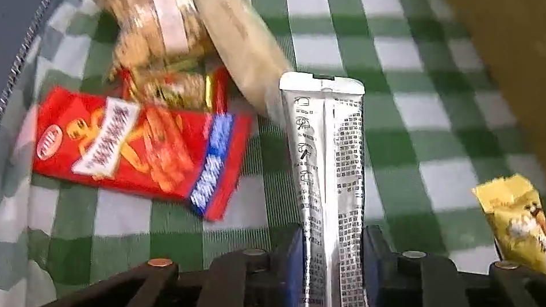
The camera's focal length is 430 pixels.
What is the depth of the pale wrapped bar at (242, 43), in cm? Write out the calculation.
Real span ≈ 3.4 cm
Opposite edges: (220, 57), (268, 28)
Apparent span = √((268 - 220)² + (57 - 28)²) = 56 px
Distance from the camera = focal length · real span / apparent span = 430 · 3.4 / 56 = 26.1 cm
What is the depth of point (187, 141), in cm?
23.0
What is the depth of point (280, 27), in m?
0.317
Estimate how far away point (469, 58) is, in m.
0.331
